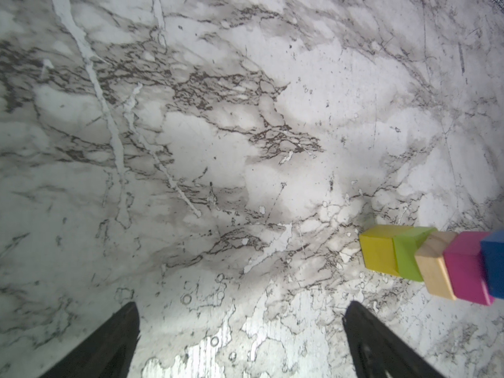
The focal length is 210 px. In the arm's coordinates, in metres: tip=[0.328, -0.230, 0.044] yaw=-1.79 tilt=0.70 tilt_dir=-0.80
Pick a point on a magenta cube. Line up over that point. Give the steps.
Magenta cube: pixel (463, 257)
Where the gripper would land: (211, 289)
Error right in the image ≈ 0.130 m
Error up in the image ≈ 0.019 m
Image right, in the arm's axes = (cos(yaw), sin(yaw)) = (cos(-1.79), sin(-1.79)) = (-0.217, -0.976)
Image up, in the arm's axes = (-sin(yaw), cos(yaw)) = (0.976, -0.217)
Move = error right × image right + error up × image up = 0.130 × (-0.217, -0.976) + 0.019 × (0.976, -0.217) = (-0.010, -0.131) m
New position = tip + move = (0.328, -0.230) + (-0.010, -0.131) = (0.318, -0.361) m
Length of the move = √((-0.010)² + (-0.131)²) = 0.131 m
Lined up before moving (within 0.02 m)? 0.131 ≥ 0.02, so no
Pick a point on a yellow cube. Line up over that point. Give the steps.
Yellow cube: pixel (377, 252)
Where the gripper would land: (211, 289)
Error right in the image ≈ 0.136 m
Error up in the image ≈ 0.014 m
Image right, in the arm's axes = (cos(yaw), sin(yaw)) = (cos(-1.79), sin(-1.79)) = (-0.217, -0.976)
Image up, in the arm's axes = (-sin(yaw), cos(yaw)) = (0.976, -0.217)
Move = error right × image right + error up × image up = 0.136 × (-0.217, -0.976) + 0.014 × (0.976, -0.217) = (-0.016, -0.136) m
New position = tip + move = (0.328, -0.230) + (-0.016, -0.136) = (0.312, -0.366) m
Length of the move = √((-0.016)² + (-0.136)²) = 0.137 m
Lined up before moving (within 0.02 m)? 0.137 ≥ 0.02, so no
